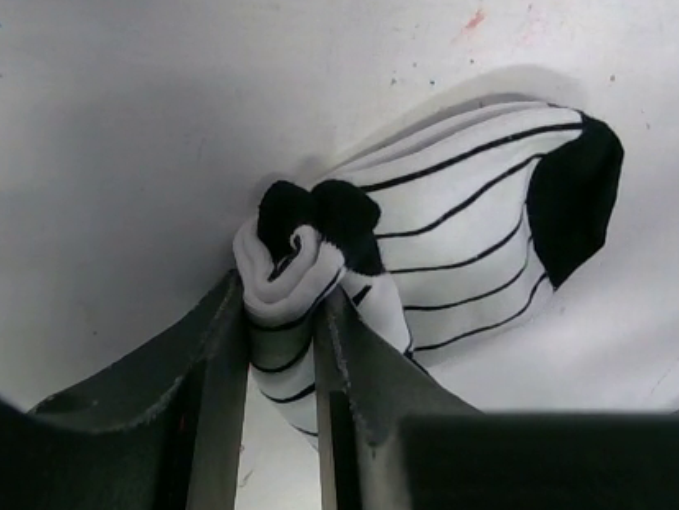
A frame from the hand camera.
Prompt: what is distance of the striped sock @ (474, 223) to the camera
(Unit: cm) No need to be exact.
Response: about 18 cm

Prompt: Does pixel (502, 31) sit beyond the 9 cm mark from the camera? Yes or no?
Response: yes

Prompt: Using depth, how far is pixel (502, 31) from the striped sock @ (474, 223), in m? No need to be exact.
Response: about 0.05 m

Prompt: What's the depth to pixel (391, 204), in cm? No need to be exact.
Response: about 16 cm

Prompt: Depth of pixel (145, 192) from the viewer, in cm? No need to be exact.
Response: about 13 cm

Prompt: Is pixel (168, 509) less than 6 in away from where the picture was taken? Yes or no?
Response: yes

